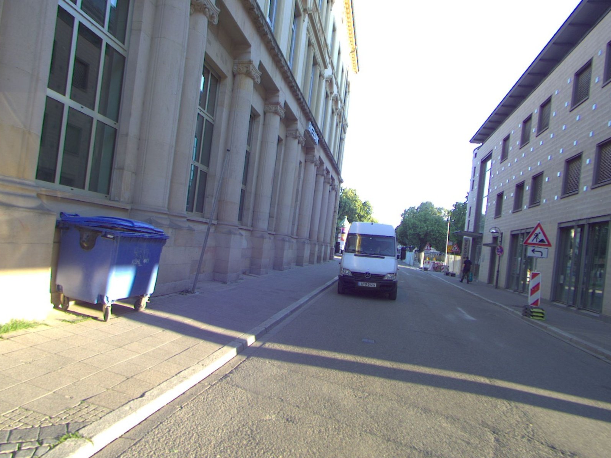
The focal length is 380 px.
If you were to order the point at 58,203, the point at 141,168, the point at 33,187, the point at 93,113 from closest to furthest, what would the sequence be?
the point at 33,187
the point at 58,203
the point at 93,113
the point at 141,168

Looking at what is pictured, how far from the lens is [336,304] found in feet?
32.3

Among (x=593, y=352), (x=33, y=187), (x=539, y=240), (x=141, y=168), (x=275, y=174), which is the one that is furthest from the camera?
(x=275, y=174)

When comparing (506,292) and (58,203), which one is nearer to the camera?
(58,203)

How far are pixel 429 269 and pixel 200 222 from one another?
36944 millimetres

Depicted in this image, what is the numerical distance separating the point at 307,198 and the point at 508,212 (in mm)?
12429

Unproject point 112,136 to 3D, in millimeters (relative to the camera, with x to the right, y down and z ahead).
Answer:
(-3489, -1598, 6681)

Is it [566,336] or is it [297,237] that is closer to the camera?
[566,336]

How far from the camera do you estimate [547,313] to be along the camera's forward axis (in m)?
13.2

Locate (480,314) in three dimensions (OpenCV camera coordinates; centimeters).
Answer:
(520, 246, 1142)

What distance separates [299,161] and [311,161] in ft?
11.9

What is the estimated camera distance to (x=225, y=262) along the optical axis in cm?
1023

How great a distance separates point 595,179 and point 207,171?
45.2 ft

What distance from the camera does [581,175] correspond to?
15.2 metres

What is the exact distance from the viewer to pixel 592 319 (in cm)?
1288

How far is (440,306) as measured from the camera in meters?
11.7

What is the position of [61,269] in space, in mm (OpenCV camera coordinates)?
(-3378, 533, 5055)

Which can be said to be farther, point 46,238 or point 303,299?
point 303,299

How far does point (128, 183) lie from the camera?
22.3 feet

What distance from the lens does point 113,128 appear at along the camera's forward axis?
6.64m

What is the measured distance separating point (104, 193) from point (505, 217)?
23.5 metres

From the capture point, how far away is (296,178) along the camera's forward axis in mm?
17256

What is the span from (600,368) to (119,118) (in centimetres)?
950
